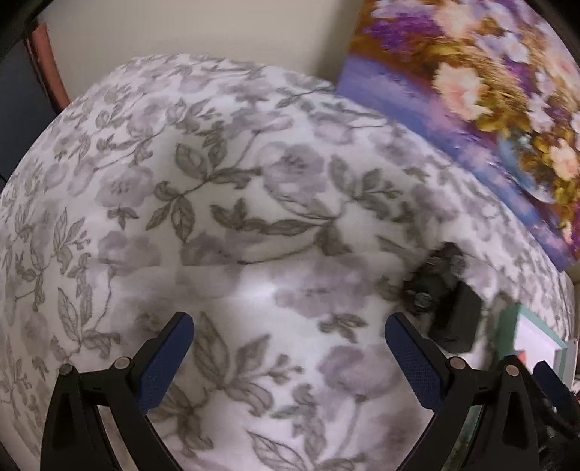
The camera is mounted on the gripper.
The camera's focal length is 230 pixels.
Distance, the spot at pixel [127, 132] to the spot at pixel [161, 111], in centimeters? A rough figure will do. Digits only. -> 5
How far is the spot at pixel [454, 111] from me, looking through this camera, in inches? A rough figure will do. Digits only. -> 8
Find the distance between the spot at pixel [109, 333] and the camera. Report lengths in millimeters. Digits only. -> 127
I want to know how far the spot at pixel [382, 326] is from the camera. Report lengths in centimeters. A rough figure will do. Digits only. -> 16
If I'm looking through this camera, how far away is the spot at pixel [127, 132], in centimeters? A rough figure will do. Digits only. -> 21
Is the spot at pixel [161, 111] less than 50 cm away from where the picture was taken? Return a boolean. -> true
